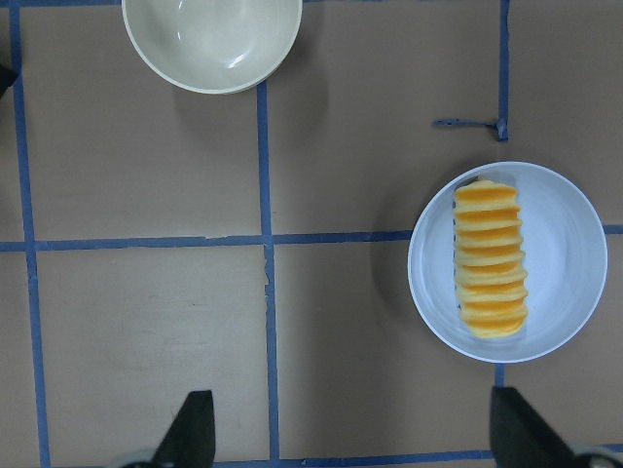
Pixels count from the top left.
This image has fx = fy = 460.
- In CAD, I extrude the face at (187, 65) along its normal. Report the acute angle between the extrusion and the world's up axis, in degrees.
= 55
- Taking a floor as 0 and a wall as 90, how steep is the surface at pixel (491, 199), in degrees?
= 11
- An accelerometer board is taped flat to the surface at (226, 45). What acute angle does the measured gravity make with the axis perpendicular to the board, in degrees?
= 1
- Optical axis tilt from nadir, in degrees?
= 6
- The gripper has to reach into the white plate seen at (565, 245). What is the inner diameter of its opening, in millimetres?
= 182
